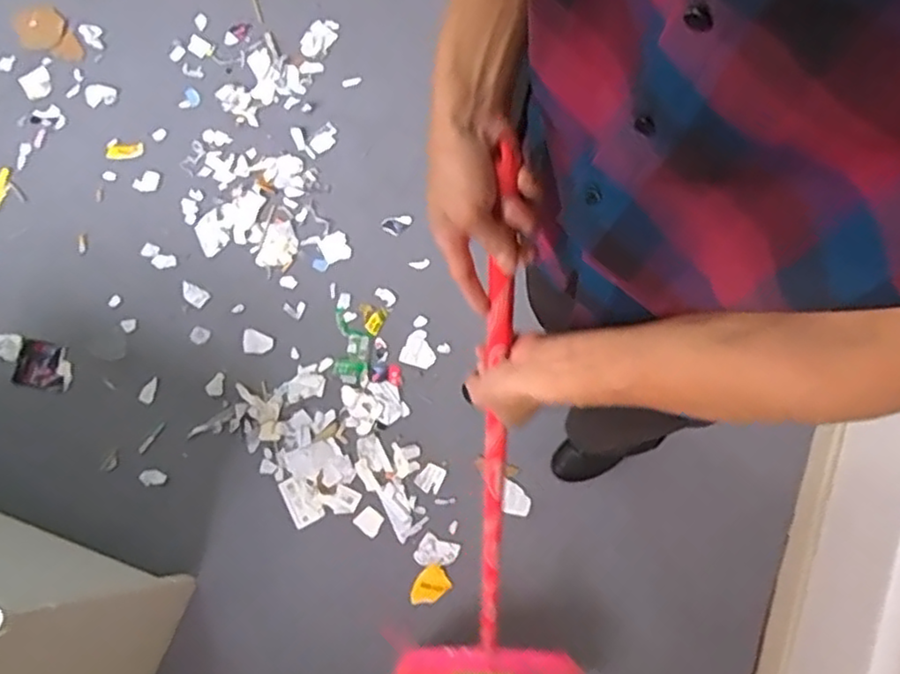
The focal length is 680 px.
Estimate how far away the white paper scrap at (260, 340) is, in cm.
143.6
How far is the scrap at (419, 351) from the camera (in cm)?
143.0
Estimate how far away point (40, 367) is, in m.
1.43
